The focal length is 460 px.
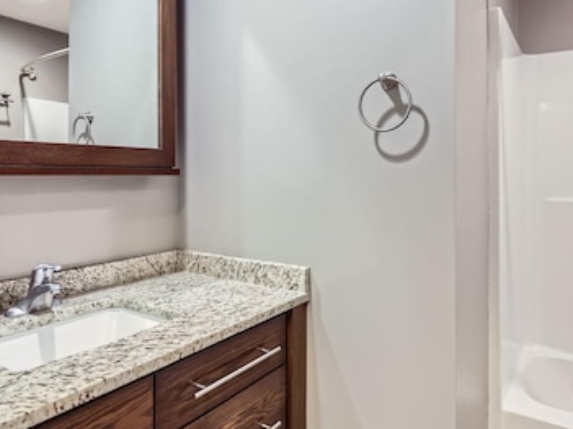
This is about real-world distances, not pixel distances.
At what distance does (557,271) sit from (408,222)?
1.28 m

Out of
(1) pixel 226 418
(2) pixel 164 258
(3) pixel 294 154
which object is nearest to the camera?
(1) pixel 226 418

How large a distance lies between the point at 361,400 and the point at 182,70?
4.47 feet

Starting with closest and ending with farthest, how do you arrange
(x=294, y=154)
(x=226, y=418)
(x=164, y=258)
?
(x=226, y=418)
(x=294, y=154)
(x=164, y=258)

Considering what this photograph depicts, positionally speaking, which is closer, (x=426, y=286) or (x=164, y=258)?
(x=426, y=286)

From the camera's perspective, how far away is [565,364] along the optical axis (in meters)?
2.16

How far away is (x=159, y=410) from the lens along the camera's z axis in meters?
1.05

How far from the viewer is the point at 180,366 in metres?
1.10

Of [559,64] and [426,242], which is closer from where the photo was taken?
[426,242]

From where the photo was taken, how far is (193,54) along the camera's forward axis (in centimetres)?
176

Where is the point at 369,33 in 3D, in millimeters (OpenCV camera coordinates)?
(250, -546, 1351)

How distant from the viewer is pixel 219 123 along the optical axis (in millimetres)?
1708

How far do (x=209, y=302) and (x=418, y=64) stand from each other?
3.06 ft

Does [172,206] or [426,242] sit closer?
[426,242]

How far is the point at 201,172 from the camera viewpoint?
1.78 metres

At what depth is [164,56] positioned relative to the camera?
1.68m

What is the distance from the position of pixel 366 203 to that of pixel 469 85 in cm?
48

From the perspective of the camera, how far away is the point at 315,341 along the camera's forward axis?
1541 millimetres

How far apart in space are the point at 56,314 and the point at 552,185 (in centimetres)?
213

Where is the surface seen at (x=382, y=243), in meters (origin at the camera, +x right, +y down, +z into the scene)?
(0.29, 0.08, 1.38)

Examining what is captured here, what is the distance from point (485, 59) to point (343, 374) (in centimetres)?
117

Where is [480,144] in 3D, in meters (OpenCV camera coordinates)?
(0.65, -0.24, 1.54)

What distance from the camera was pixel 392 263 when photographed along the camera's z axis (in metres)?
1.37
